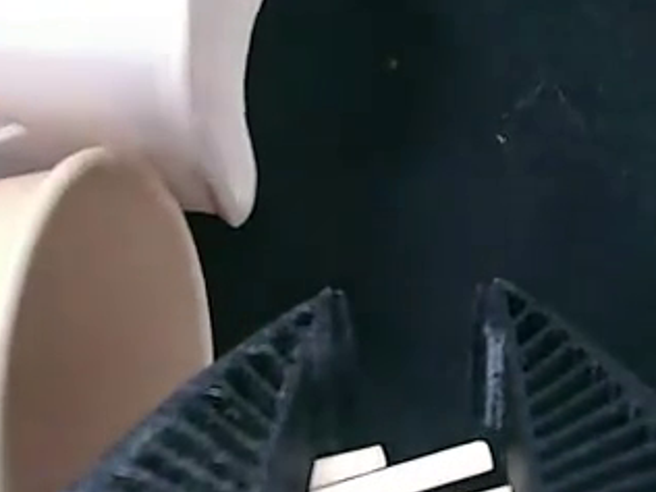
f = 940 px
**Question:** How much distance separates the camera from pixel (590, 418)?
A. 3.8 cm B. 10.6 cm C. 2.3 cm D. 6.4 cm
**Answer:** B.

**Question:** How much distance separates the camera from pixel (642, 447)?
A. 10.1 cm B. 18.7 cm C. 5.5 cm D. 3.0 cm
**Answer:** A.

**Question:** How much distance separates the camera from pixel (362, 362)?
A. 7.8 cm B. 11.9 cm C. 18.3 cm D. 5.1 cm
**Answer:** C.

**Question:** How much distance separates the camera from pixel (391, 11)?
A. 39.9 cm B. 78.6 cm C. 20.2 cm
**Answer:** C.

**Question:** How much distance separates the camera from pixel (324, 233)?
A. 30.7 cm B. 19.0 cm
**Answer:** B.

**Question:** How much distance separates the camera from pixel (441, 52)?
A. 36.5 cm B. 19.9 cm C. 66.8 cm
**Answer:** B.

